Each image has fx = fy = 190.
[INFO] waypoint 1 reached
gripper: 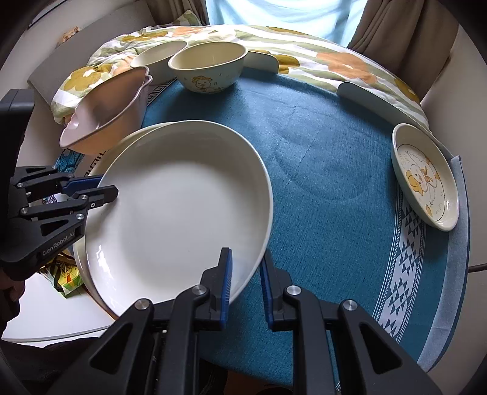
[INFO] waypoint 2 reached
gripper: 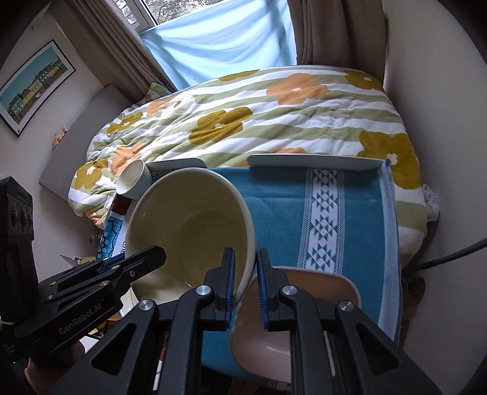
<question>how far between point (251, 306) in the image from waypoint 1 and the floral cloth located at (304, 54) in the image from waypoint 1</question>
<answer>~34.4 in</answer>
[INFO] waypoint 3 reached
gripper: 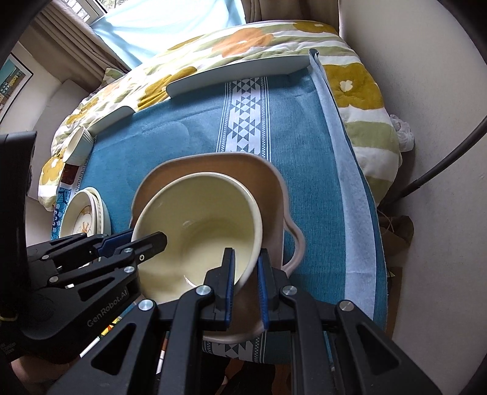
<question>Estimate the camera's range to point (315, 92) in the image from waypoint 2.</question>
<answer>~25.7 in</answer>
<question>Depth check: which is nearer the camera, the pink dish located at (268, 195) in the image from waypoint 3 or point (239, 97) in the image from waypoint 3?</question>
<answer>the pink dish located at (268, 195) in the image from waypoint 3</answer>
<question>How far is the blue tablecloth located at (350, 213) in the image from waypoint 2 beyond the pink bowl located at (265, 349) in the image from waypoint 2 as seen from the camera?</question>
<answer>~2.6 in</answer>
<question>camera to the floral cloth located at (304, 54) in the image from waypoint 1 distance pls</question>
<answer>~22.2 in</answer>
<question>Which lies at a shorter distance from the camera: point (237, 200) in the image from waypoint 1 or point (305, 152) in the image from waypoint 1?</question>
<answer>point (237, 200) in the image from waypoint 1</answer>
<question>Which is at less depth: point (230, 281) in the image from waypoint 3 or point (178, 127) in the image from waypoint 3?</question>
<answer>point (230, 281) in the image from waypoint 3</answer>
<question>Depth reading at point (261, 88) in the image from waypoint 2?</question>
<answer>~30.1 in</answer>
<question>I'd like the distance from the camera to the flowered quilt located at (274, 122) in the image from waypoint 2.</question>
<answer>~24.7 in</answer>
